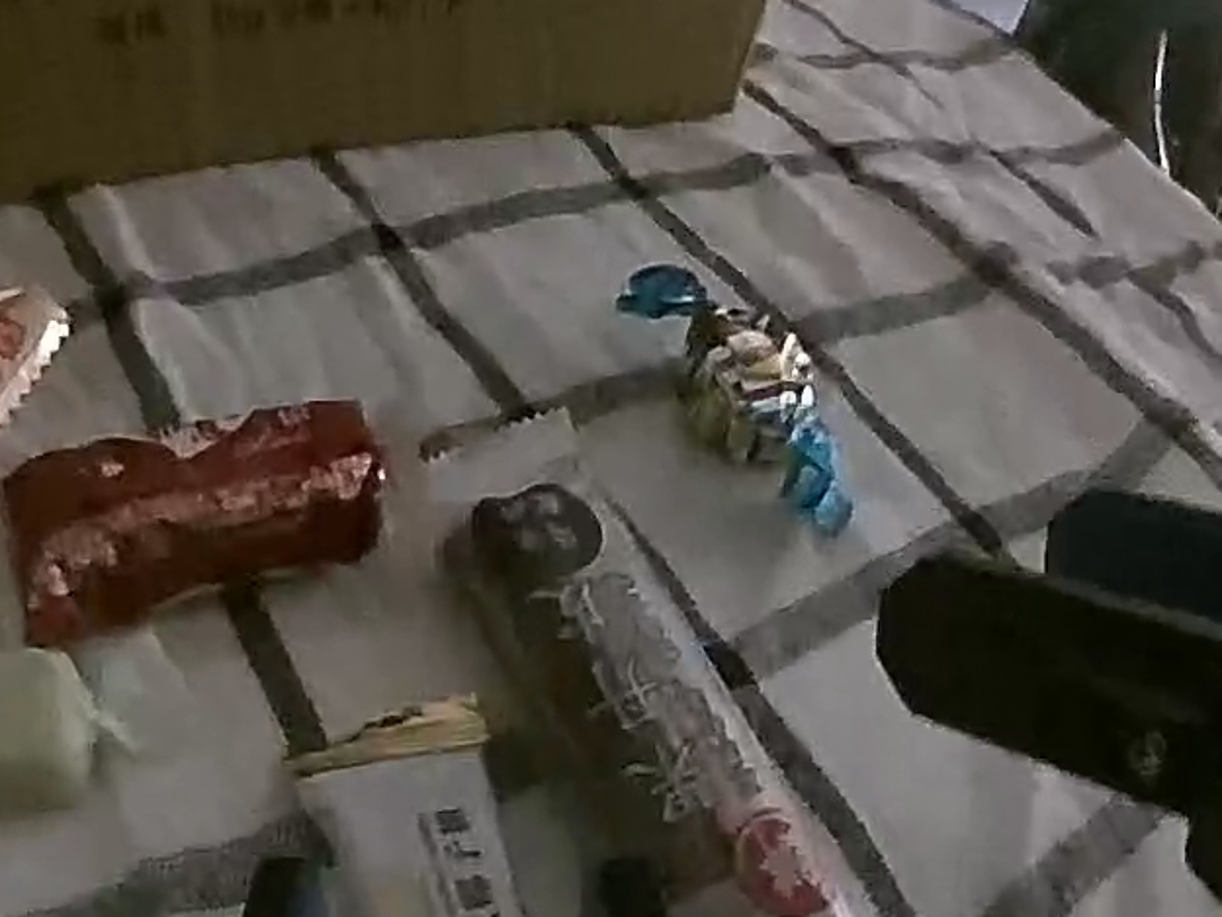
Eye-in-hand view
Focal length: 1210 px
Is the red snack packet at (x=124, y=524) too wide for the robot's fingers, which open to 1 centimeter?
yes
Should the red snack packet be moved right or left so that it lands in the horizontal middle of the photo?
right
